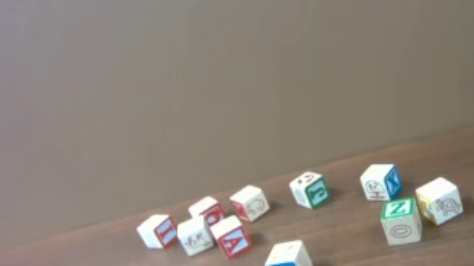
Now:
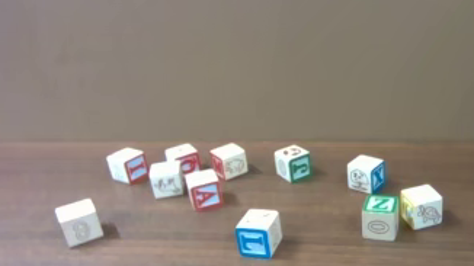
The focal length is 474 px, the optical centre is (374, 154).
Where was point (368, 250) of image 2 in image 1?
[396, 256]
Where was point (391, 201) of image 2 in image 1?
[408, 203]
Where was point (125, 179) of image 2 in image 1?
[158, 245]
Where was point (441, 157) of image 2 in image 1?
[452, 146]
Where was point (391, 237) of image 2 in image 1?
[416, 238]
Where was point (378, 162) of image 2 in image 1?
[389, 167]
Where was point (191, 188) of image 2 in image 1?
[218, 238]
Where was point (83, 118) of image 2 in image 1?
[110, 197]
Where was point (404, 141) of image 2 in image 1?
[412, 140]
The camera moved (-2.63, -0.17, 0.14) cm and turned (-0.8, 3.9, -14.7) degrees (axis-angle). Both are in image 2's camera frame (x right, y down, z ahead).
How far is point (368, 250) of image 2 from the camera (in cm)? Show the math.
In image 1: (396, 256)
Lens distortion: small
Without the rotation = (396, 256) rotated by (0.8, -3.9, 14.7) degrees = (338, 247)
Parallax in x = 338 − 368 = -30 px
Pixels from centre = 338 − 374 = -36 px
Depth = (focal length × move right − pixels from centre × move ahead) / parallax = (474 × (-2.63) − (-36) × 0.14) / (-30) = (-1246.62 − (-5.04)) / (-30) = -1241.58 / (-30) = 41.4 cm
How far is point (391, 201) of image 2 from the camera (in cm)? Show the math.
In image 1: (408, 203)
Lens distortion: small
Without the rotation = (408, 203) rotated by (0.8, -3.9, 14.7) degrees = (363, 199)
Parallax in x = 363 − 391 = -28 px
Pixels from centre = 363 − 374 = -11 px
Depth = (focal length × move right − pixels from centre × move ahead) / parallax = (474 × (-2.63) − (-11) × 0.14) / (-28) = (-1246.62 − (-1.54)) / (-28) = -1245.08 / (-28) = 44.5 cm
